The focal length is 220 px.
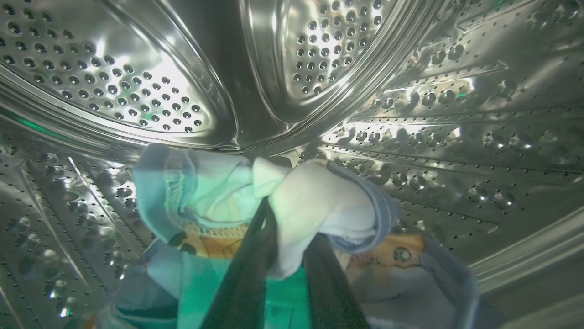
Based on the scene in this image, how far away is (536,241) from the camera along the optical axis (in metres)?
0.203

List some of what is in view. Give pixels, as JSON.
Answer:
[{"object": "perforated steel drum", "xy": [137, 91]}]
